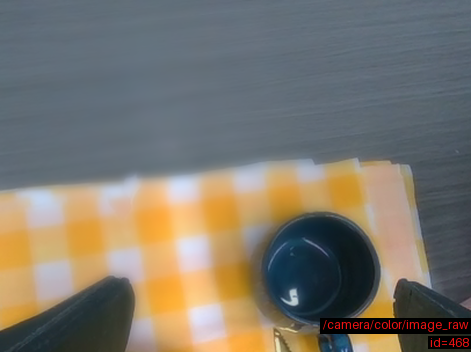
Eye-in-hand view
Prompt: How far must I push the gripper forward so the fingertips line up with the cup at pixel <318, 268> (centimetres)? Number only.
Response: 11.8

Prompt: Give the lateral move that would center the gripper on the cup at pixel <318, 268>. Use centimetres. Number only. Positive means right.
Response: +3.9

